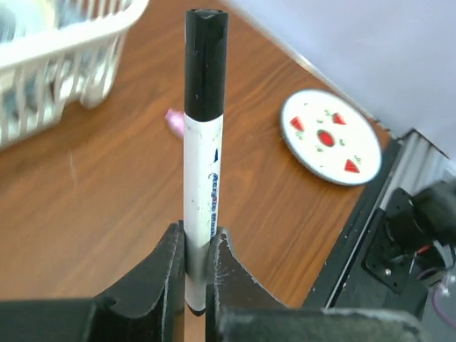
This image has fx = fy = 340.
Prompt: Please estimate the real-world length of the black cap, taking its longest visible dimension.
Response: Approx. 3.0 centimetres

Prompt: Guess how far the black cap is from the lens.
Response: Approx. 9.1 centimetres

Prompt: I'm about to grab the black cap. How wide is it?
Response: Approx. 1.1 centimetres

